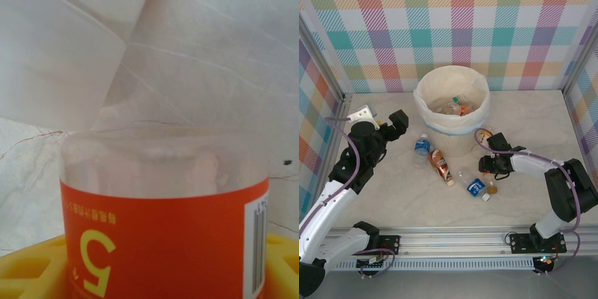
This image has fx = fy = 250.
Query: What distance separates the orange-labelled bottle @ (165, 243) from the camera in centimeters? Answer in JSON.
Result: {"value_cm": 5.3}
Query: What distance separates the surface at (35, 203) from the camera in centimeters? Answer in JSON.
Result: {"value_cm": 12.5}
Query: What distance separates the surface at (172, 42) from the camera in centimeters? Answer in JSON.
Result: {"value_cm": 9.9}
Query: What distance separates the surface at (243, 69) from the camera in centimeters? Answer in JSON.
Result: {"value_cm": 9.3}
Query: What distance separates the surface at (270, 231) from the camera in centimeters? Answer in JSON.
Result: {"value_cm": 9.7}
Query: What distance separates the surface at (10, 126) from the camera in centimeters? Answer in JSON.
Result: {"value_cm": 12.4}
